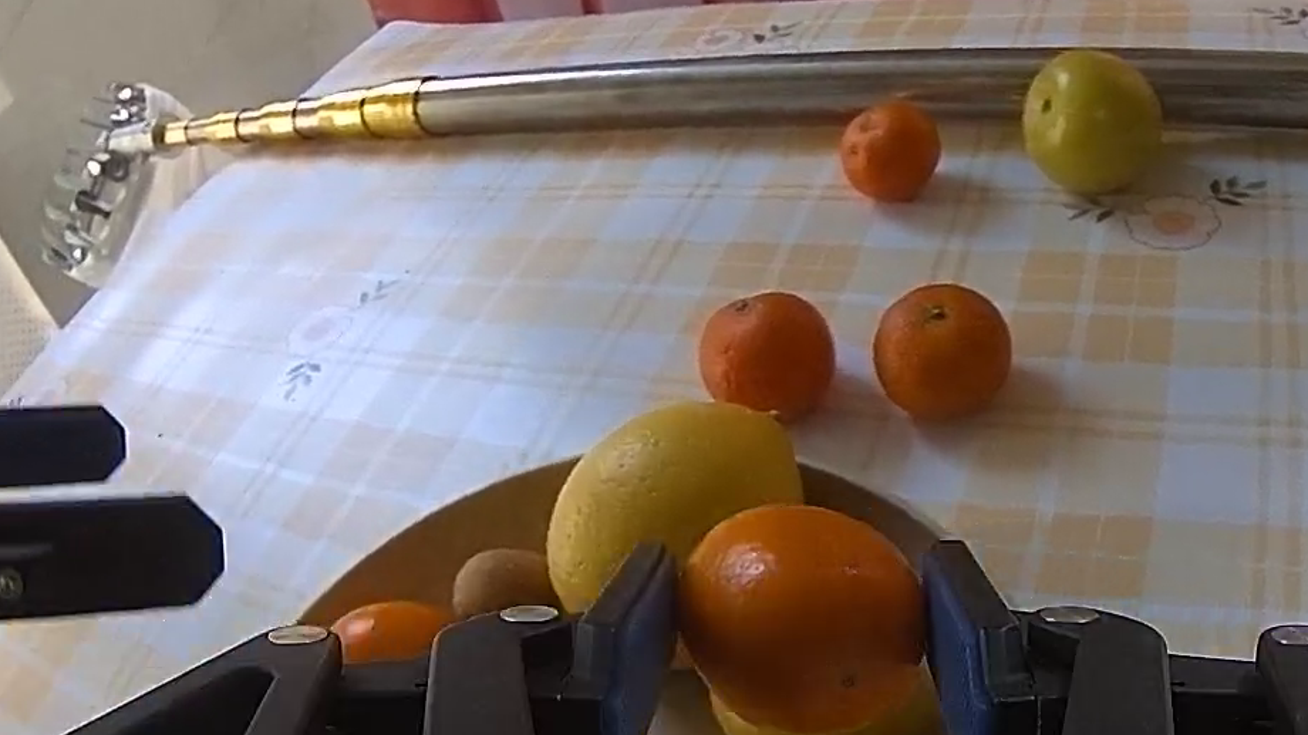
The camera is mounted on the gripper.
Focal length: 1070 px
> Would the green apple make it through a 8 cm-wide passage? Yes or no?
yes
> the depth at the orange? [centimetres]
12.3 cm
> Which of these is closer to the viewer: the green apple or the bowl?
the bowl
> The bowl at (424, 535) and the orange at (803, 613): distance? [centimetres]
16.9 cm
